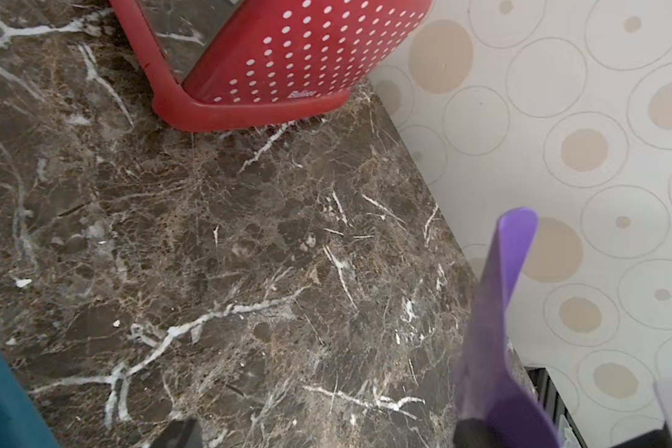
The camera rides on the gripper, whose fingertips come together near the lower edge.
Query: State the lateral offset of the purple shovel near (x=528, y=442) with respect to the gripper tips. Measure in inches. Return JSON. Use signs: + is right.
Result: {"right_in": 1.5}
